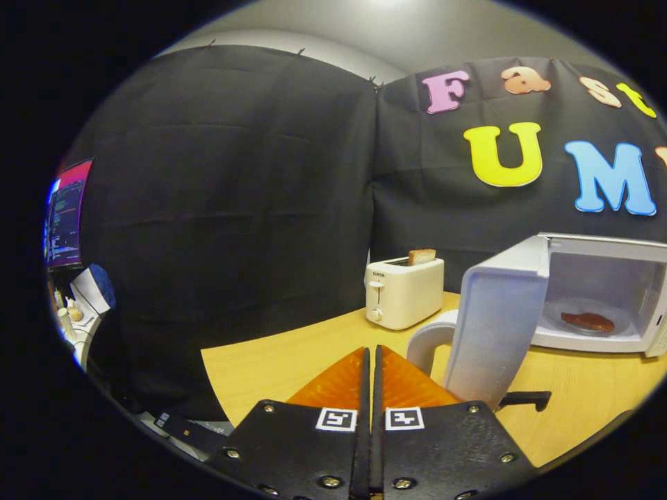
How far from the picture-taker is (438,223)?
80.8 centimetres

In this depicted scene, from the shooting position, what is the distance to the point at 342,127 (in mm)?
902

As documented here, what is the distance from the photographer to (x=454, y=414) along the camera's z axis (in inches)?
2.05

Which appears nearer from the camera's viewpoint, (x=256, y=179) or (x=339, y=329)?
(x=339, y=329)

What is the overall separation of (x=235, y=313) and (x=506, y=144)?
3.993 ft

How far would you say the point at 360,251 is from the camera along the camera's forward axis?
99.9cm

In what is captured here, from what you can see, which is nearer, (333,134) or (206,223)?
(206,223)

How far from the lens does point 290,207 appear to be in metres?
0.83

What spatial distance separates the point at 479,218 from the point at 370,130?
715 millimetres

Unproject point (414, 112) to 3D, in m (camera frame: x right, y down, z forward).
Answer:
(0.349, -0.784, 0.869)

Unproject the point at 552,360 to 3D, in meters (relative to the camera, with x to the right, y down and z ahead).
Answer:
(0.362, 0.220, 0.204)

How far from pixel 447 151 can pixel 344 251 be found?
654mm

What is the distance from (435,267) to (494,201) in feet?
1.37

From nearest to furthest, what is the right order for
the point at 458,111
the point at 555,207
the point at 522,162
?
the point at 555,207 → the point at 522,162 → the point at 458,111

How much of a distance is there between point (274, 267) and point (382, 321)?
19.08 inches

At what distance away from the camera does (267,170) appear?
76.8 centimetres

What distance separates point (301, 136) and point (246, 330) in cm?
87.5

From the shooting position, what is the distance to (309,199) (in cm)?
86.6

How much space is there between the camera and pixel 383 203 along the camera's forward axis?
1.00m

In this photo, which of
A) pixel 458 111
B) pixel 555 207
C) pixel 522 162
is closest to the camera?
pixel 555 207

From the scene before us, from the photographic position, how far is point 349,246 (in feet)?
3.18

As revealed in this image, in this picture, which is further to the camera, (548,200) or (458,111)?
(458,111)

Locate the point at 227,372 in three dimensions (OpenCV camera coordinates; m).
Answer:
(-0.205, 0.242, 0.321)
